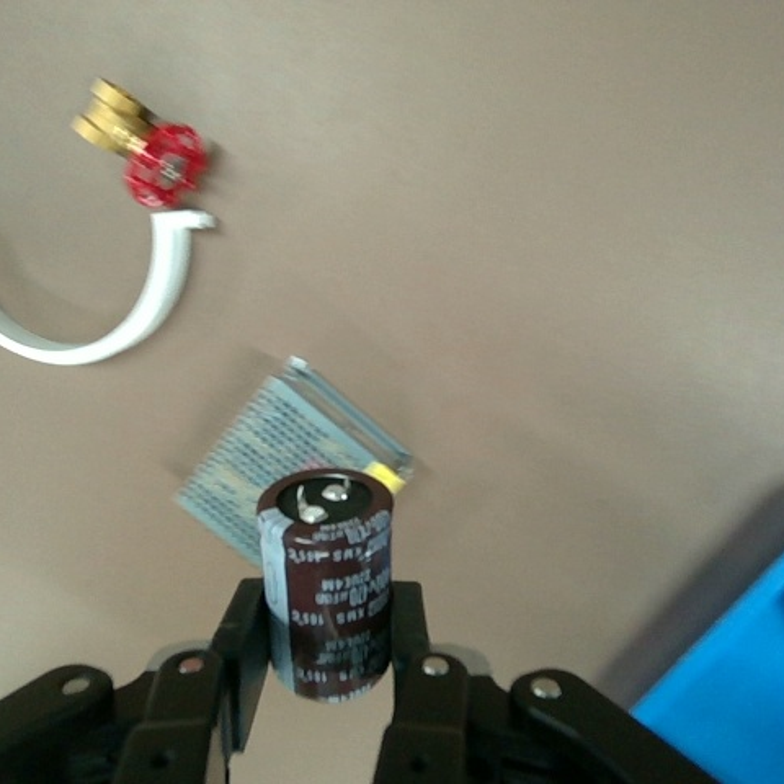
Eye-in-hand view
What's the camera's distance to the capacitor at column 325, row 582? 5.2 in
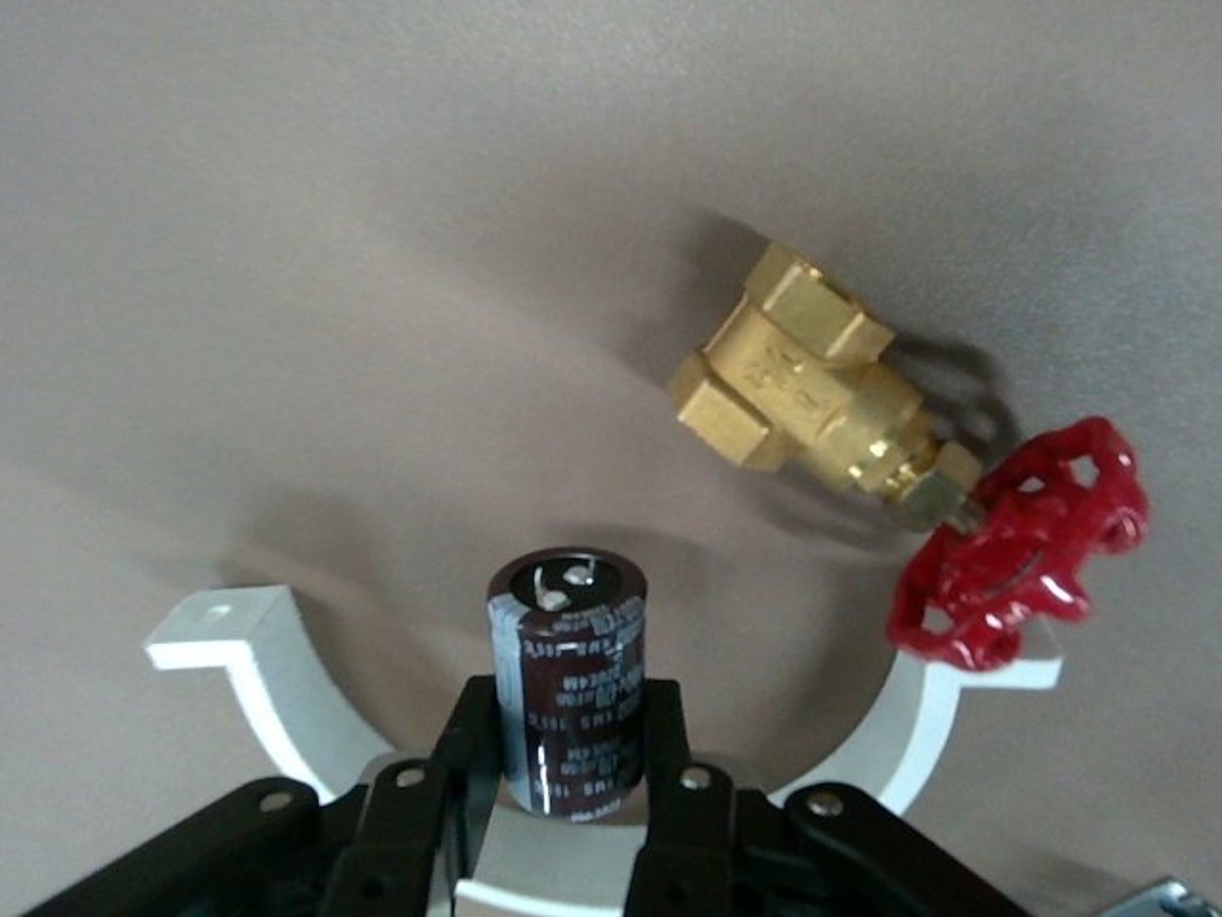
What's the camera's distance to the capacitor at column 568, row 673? 5.3 in
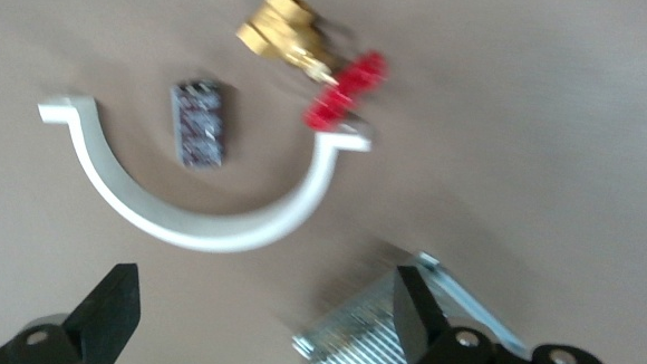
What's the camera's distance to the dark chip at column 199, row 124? 9.8 in
